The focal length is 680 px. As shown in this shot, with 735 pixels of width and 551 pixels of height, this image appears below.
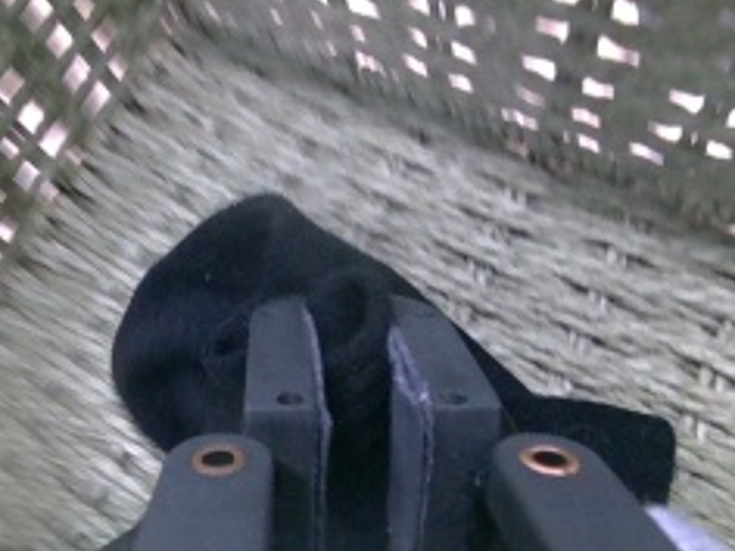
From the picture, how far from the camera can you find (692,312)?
0.498ft

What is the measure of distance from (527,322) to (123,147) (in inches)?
4.44

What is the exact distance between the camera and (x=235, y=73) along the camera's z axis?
0.181 meters

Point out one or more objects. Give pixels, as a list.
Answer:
- black sock (200, 297)

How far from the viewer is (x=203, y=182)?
0.172 m

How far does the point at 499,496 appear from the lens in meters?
0.069

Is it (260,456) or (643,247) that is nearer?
(260,456)

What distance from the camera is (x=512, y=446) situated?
7.4cm

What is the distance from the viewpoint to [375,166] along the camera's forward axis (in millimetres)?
169

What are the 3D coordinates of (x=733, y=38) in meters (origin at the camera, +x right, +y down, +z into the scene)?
(0.058, -0.038, 0.117)

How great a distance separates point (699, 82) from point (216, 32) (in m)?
0.119

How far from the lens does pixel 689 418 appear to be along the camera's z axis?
5.72 inches

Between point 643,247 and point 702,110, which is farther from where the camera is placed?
point 643,247

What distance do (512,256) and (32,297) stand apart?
0.391ft

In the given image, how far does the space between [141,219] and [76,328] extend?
0.107ft

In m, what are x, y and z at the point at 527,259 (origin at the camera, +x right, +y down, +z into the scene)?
(0.036, -0.003, 0.159)

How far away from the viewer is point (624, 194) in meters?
0.161

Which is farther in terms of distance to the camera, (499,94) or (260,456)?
(499,94)
